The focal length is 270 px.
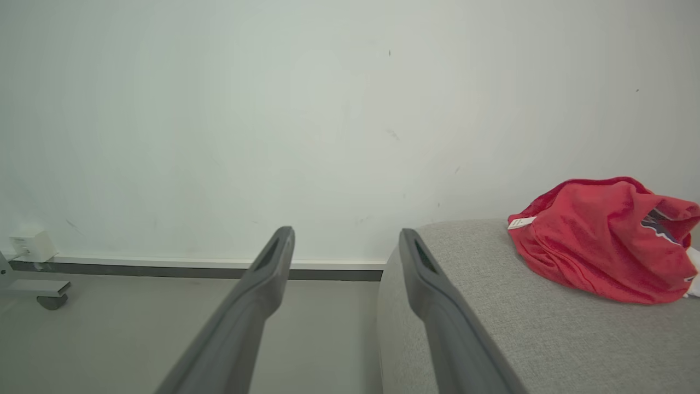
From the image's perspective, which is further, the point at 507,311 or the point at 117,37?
the point at 117,37

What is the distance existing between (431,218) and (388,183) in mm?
156

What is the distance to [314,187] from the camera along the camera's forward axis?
67.9 cm

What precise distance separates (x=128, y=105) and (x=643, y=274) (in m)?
0.912

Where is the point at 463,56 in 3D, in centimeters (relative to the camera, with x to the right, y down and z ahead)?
(23.2, -33.0, 53.3)

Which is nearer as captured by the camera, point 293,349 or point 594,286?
point 594,286

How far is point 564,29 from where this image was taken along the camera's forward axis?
1.642 feet

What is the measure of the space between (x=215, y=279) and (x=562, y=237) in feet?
2.808

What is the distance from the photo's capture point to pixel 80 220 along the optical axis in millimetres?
734

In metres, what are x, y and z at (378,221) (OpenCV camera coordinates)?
(0.080, 0.006, 0.724)

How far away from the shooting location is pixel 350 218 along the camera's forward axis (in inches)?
28.35

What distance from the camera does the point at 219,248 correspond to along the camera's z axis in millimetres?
773

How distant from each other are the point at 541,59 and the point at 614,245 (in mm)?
473

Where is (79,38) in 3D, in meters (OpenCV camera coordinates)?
(-0.570, -0.383, 0.523)

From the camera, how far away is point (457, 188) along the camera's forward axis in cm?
67.3

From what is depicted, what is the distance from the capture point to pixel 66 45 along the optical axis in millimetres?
529

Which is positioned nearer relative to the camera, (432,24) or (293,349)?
(432,24)

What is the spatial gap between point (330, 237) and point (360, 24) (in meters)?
0.500

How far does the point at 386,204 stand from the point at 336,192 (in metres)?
0.137

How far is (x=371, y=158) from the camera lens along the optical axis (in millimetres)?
640

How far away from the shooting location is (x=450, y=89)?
562mm
